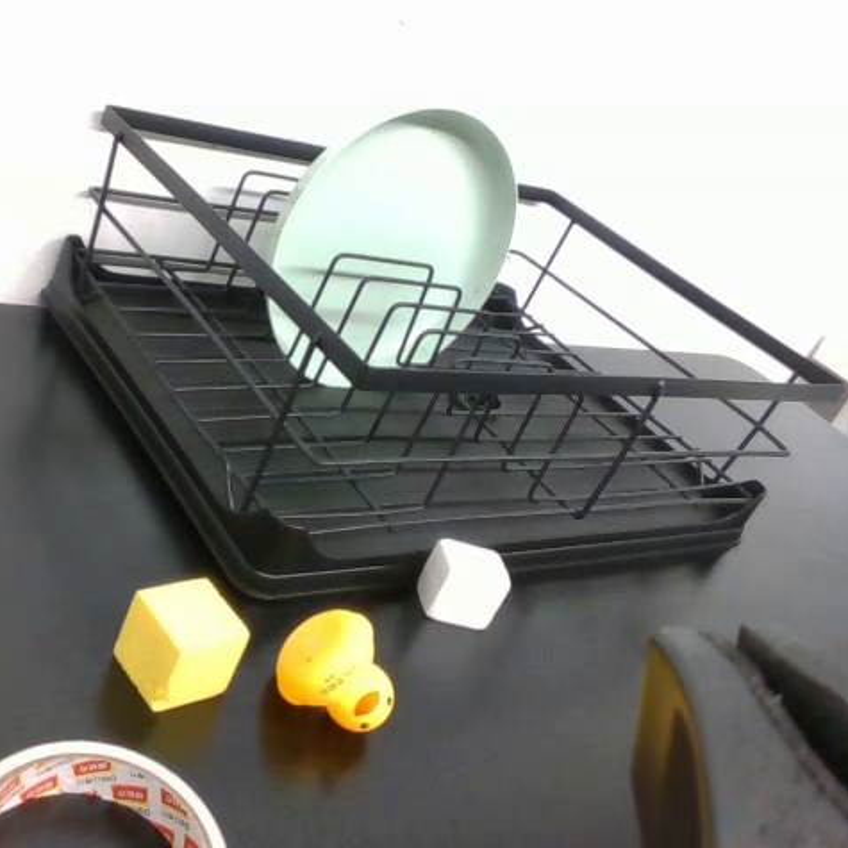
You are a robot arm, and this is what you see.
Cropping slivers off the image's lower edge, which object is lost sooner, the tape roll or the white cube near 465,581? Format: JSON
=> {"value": "the tape roll"}
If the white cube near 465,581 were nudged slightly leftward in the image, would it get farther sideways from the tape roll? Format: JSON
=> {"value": "no"}
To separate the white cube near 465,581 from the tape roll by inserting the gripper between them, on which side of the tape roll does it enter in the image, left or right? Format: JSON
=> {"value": "right"}
